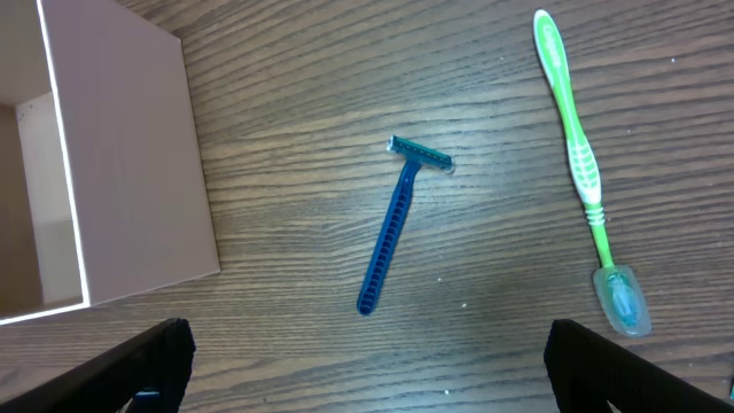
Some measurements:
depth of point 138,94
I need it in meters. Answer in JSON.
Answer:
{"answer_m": 0.237}
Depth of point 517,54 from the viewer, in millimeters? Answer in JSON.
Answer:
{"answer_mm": 228}
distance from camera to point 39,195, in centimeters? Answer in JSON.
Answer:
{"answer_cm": 33.0}
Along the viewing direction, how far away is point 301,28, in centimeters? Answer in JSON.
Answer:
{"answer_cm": 26.7}
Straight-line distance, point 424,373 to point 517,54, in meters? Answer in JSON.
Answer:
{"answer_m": 0.209}
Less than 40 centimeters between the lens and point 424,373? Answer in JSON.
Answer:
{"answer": true}
